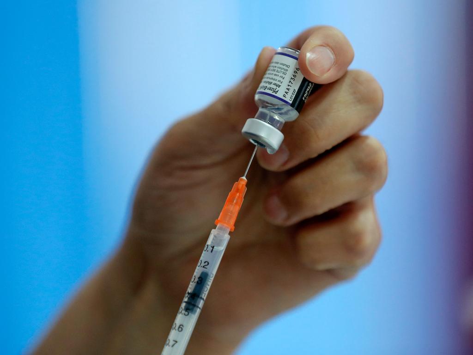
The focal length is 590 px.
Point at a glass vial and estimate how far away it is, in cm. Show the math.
Position in the image: (278, 100)
Edges: (261, 146), (296, 50)
Apparent span = sqrt((296 - 261)**2 + (146 - 50)**2) = 102 px
True span ~ 3.2 cm
Depth = focal length * true span / apparent span = 590 * 3.2 / 102 = 18.5 cm
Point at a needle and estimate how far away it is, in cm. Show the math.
Position in the image: (250, 162)
Edges: (244, 178), (257, 145)
Apparent span = sqrt((257 - 244)**2 + (178 - 145)**2) = 35 px
True span ~ 1.2 cm
Depth = focal length * true span / apparent span = 590 * 1.2 / 35 = 20.2 cm
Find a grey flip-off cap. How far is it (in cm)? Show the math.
Position in the image: (263, 134)
Edges: (244, 124), (280, 144)
Apparent span = sqrt((280 - 244)**2 + (144 - 124)**2) = 41 px
True span ~ 1.3 cm
Depth = focal length * true span / apparent span = 590 * 1.3 / 41 = 18.7 cm
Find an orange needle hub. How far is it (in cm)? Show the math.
Position in the image: (233, 204)
Edges: (224, 225), (243, 177)
Apparent span = sqrt((243 - 224)**2 + (225 - 177)**2) = 52 px
True span ~ 1.7 cm
Depth = focal length * true span / apparent span = 590 * 1.7 / 52 = 19.3 cm
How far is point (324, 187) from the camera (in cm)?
20.6
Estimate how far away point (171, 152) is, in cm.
25.0
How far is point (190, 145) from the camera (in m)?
0.244
